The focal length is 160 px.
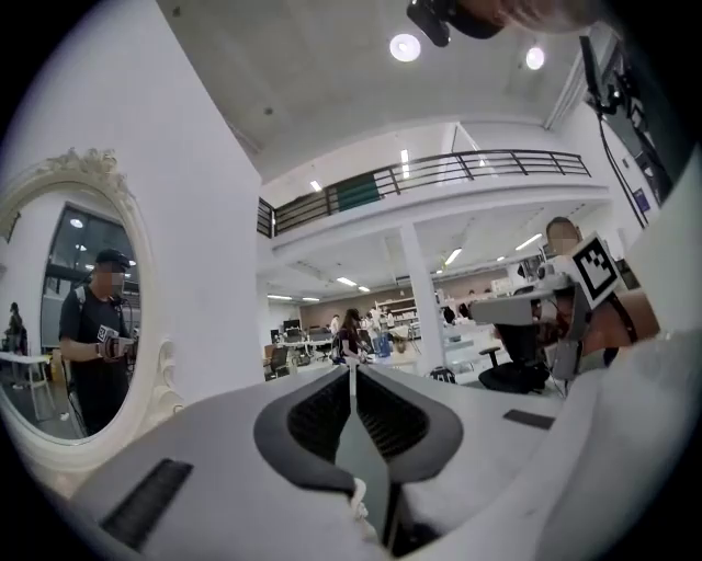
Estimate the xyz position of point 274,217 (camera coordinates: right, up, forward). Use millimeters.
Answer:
(-1732, 1425, 3358)

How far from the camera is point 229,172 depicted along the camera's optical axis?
590 mm

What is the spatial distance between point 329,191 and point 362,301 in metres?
4.306

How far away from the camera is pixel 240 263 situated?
628 mm

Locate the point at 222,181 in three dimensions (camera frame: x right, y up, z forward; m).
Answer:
(-0.570, 0.438, 0.546)

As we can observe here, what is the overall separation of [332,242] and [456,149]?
4.337 meters

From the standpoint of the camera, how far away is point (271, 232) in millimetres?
3195

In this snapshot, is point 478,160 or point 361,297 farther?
point 361,297

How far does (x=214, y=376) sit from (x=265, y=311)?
435.7cm

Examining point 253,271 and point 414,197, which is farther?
point 414,197

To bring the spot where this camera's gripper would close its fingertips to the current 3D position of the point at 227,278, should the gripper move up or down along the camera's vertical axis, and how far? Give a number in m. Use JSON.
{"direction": "up", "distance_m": 0.062}

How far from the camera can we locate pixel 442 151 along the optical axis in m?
4.029

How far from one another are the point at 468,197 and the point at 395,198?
1.176 m

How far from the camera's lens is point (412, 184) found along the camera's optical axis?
266.8cm

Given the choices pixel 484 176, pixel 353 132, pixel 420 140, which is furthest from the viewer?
pixel 420 140

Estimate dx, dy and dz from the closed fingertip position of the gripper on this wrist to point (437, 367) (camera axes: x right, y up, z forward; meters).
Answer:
(1.065, -1.047, 1.716)

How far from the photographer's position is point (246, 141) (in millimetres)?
3306

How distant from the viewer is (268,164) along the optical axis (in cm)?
376.2

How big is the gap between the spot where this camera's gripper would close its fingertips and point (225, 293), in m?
0.636

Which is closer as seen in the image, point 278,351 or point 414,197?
point 414,197

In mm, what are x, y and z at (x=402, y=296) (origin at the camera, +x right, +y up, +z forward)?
(1907, -590, 6203)

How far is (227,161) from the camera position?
57.3cm

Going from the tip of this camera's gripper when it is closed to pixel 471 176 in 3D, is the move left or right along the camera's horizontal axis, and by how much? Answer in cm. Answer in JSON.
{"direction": "right", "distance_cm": 202.6}

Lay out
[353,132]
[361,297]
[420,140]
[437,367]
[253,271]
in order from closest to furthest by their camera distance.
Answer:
[253,271], [437,367], [353,132], [420,140], [361,297]

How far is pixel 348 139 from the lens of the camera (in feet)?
10.332

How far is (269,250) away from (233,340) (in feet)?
9.257

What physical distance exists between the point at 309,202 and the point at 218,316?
3237mm
